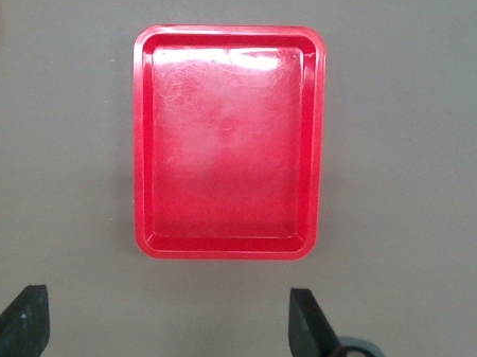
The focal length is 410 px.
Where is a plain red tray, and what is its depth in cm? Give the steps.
Location: (229, 97)
Opposite edges: (226, 259), (229, 27)
Span in the image = sqrt((229 - 226)^2 + (259 - 27)^2) = 232 px
Physical span ≈ 32.8 cm
Depth = focal length * physical span / span in the image = 410 * 32.8 / 232 = 58.0 cm
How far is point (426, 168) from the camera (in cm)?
61.0
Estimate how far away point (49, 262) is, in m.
0.633
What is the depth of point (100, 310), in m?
0.643
